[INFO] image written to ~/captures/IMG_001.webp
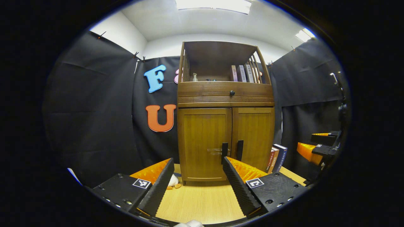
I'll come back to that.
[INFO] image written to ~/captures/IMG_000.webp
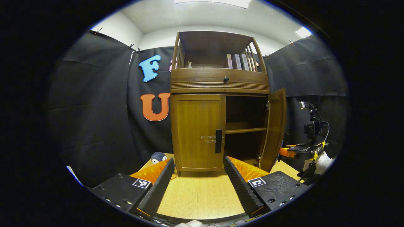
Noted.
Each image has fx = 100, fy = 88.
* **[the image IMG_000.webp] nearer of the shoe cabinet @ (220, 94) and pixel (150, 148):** the shoe cabinet @ (220, 94)
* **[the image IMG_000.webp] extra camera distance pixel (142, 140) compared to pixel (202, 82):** 42.1 cm
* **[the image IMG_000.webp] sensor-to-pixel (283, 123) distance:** 31.9 cm
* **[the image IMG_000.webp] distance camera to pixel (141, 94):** 83.9 cm
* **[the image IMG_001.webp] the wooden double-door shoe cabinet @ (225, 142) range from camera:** 48.1 cm
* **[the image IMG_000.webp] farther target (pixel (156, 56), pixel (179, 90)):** pixel (156, 56)
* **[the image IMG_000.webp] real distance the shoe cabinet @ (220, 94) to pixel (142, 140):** 89.0 cm
